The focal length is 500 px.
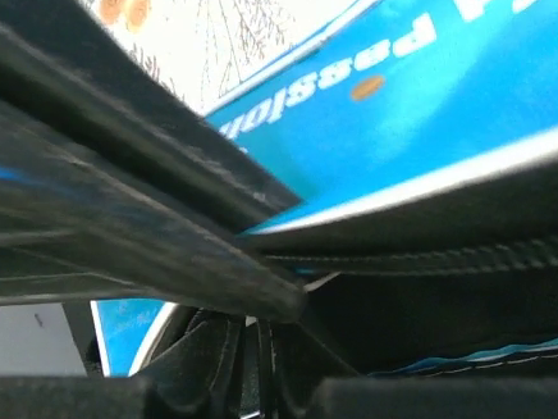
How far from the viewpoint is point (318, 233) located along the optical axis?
0.230ft

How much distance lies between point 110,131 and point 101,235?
14 millimetres

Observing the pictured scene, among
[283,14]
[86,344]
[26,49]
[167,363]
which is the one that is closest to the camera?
[26,49]

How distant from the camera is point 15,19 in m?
0.060

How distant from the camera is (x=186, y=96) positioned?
273 millimetres

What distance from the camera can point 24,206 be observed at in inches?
2.35

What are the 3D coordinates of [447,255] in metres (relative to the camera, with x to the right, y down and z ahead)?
(0.022, 0.006, 0.068)

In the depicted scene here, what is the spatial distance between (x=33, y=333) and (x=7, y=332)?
0.171ft

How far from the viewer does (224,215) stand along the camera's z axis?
7.6cm

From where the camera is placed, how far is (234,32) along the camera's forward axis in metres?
0.253

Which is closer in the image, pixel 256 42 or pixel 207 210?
pixel 207 210

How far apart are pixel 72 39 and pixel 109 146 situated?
0.014 meters

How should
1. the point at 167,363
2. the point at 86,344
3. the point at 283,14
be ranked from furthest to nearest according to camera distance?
1. the point at 86,344
2. the point at 283,14
3. the point at 167,363

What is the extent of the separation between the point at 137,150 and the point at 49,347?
33.0cm

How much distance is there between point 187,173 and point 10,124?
0.023m

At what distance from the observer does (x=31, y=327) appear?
1.208 ft

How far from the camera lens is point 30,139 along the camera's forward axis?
60mm

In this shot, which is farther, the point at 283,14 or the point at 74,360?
the point at 74,360

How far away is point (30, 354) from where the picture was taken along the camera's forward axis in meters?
0.366

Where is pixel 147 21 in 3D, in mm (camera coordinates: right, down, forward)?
(-81, -116, 310)

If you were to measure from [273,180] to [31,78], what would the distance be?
0.036 metres

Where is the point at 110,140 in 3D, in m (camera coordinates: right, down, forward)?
(-0.023, -0.009, 0.068)
